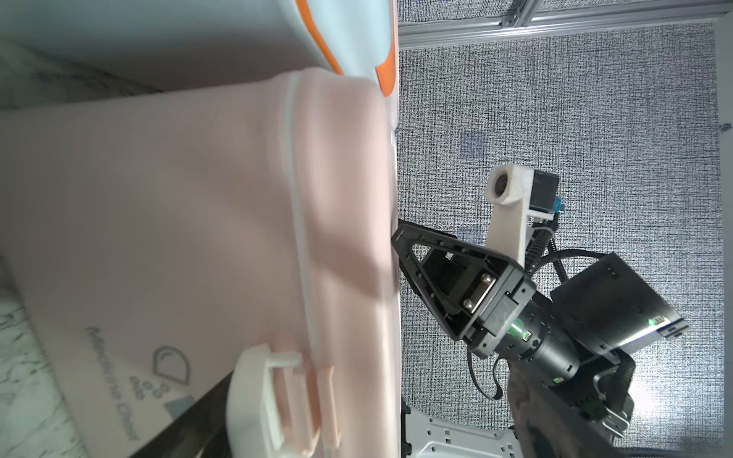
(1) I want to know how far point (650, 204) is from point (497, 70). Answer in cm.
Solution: 48.4 cm.
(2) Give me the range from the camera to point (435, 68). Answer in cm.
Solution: 67.7 cm.
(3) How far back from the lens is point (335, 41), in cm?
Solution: 9.9 cm.
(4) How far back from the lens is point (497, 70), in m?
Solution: 0.659 m.
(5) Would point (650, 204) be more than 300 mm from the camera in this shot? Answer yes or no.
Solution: Yes.
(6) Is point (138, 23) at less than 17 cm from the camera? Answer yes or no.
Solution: Yes.
